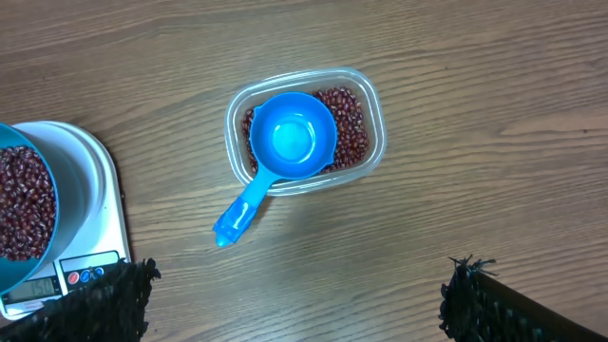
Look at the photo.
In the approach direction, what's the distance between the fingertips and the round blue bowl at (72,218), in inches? 7.1
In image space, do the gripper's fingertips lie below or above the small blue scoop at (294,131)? below
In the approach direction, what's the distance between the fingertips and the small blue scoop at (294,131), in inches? 9.8
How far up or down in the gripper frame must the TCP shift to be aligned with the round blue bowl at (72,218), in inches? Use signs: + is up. -3.8
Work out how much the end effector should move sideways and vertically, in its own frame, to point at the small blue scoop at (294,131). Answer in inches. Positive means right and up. (-0.3, -1.2)
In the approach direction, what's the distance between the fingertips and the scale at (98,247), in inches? 8.3
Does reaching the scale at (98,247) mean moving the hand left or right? left
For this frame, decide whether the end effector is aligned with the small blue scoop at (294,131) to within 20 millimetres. nope
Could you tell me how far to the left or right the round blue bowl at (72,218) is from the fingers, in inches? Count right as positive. -8.9
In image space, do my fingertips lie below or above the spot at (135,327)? above
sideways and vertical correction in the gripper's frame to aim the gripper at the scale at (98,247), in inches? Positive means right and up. (-9.3, -6.2)
